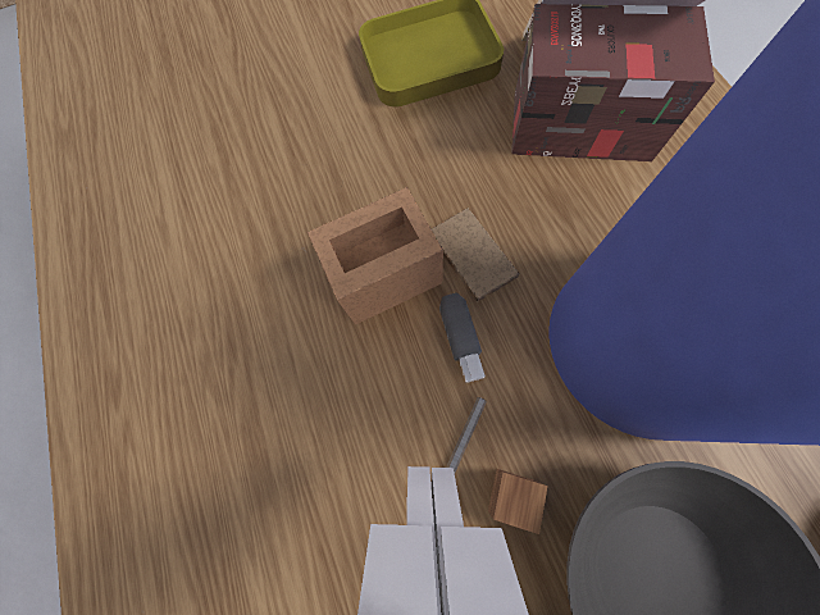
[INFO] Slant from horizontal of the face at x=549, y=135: 90°
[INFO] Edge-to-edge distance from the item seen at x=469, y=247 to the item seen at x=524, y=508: 103 mm
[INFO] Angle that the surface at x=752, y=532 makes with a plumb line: 37°
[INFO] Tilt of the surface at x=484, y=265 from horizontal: 0°
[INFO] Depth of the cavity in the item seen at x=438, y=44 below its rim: 12 mm
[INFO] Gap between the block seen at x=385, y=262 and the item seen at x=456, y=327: 12 mm
